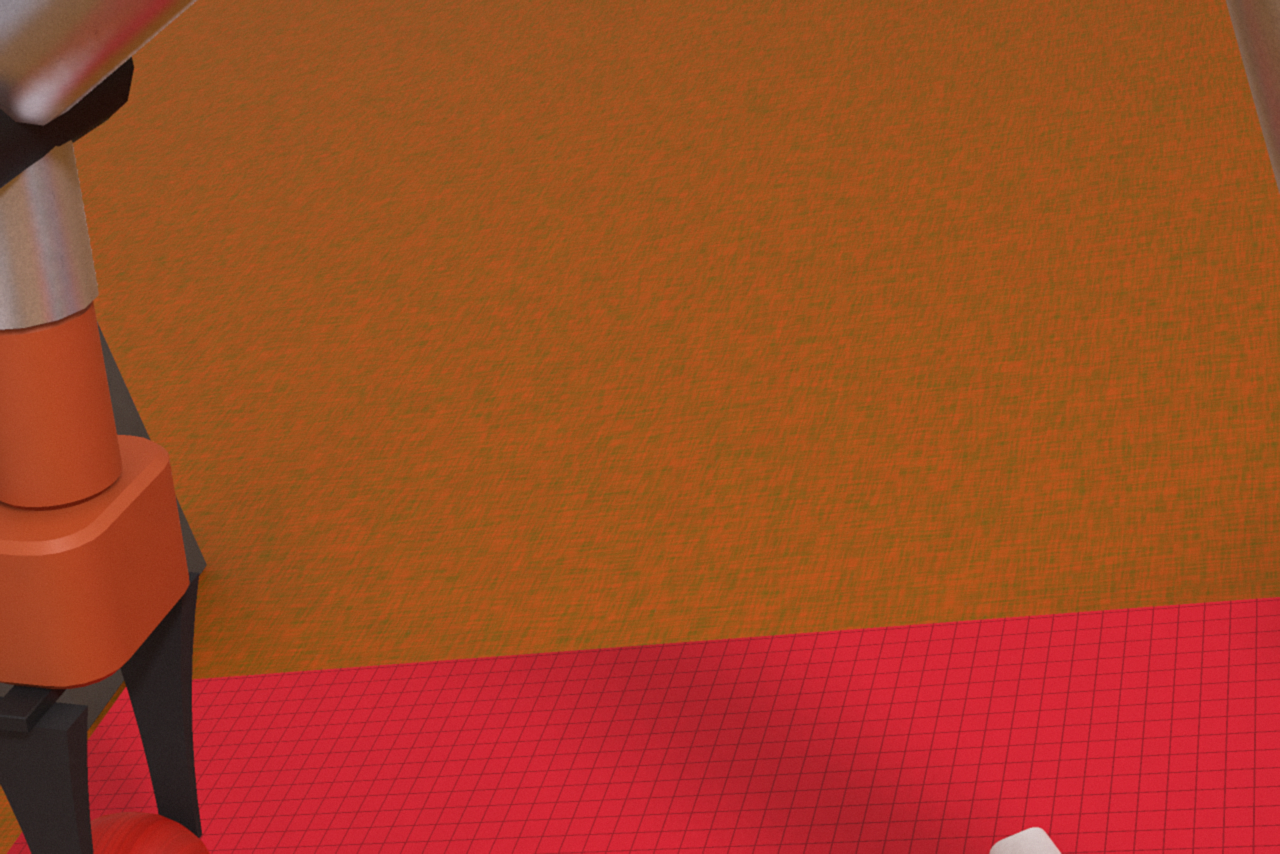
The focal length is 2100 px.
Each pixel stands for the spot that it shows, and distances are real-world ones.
- How far is point [145, 839] to point [586, 592]?
- The straight-line distance between point [145, 839] and point [586, 592] is 1.8 m.
- How far is point [220, 757] to point [1240, 245]?
- The straight-line distance between point [220, 757] and point [1240, 245] is 2.1 m.
- How far is point [645, 508] to point [1110, 296]?
- The straight-line distance between point [645, 508] and point [1110, 296] is 0.7 m.
